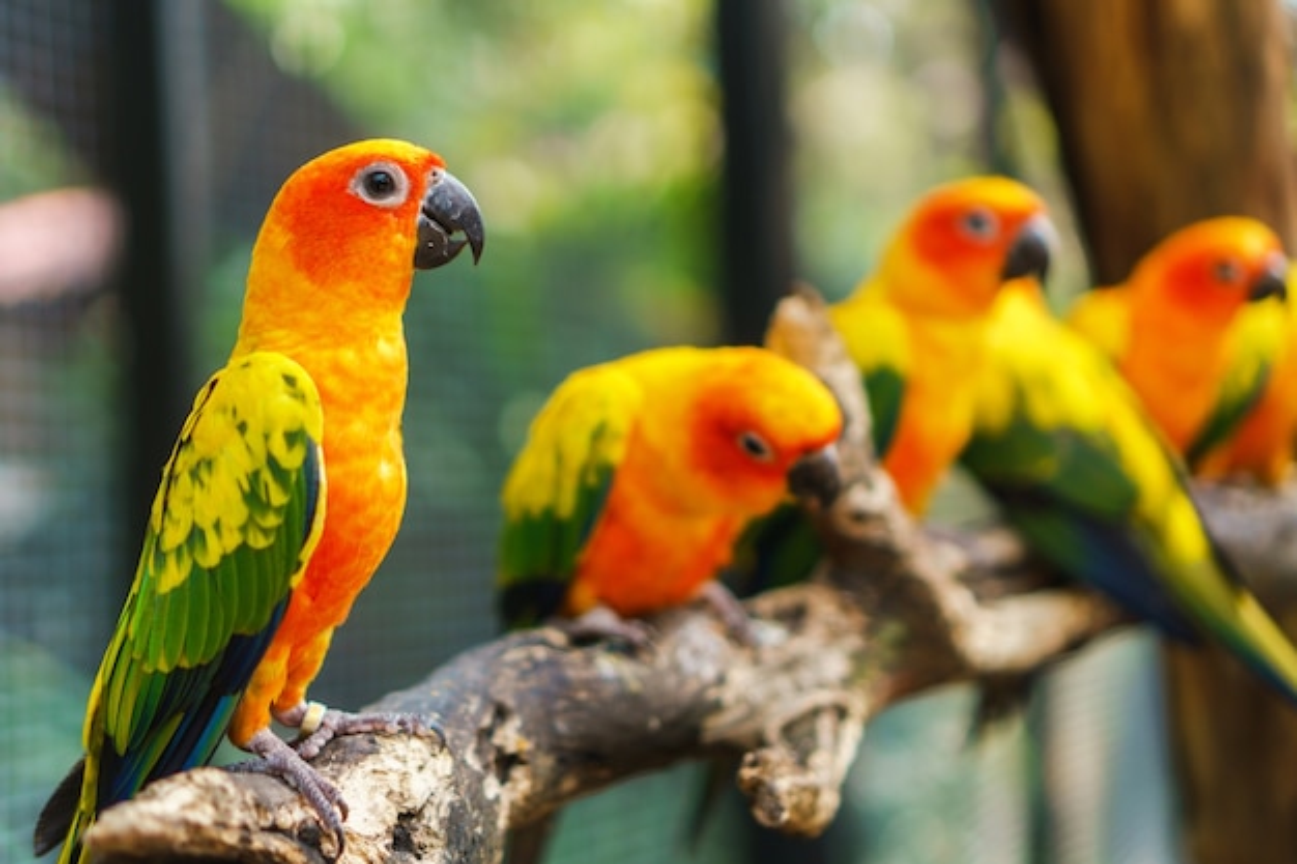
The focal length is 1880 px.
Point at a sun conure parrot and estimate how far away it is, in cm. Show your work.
Position in the image: (918, 347)
Endpoints: (786, 583), (1010, 181)
Size in the image = √((1010 − 786)² + (583 − 181)²) = 460 px
True size ≈ 13.5 cm
Depth = focal length × true size / size in the image = 1880 × 13.5 / 460 = 55.2 cm
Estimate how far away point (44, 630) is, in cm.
47.4
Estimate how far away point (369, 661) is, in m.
0.550
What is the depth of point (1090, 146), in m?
0.679
